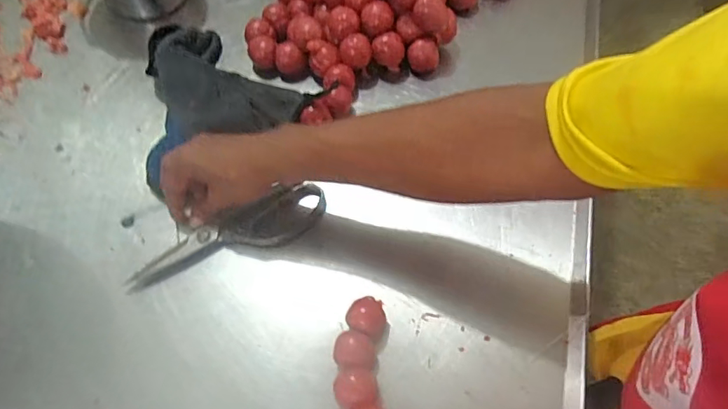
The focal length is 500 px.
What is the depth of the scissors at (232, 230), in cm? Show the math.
Edge pixels: (127, 291), (324, 196)
Actual size across the line of sight: about 21.8 cm
Size in the image = sqrt((324 - 127)^2 + (291 - 196)^2) = 219 px
Depth = focal length * actual size / size in the image = 500 * 21.8 / 219 = 49.8 cm
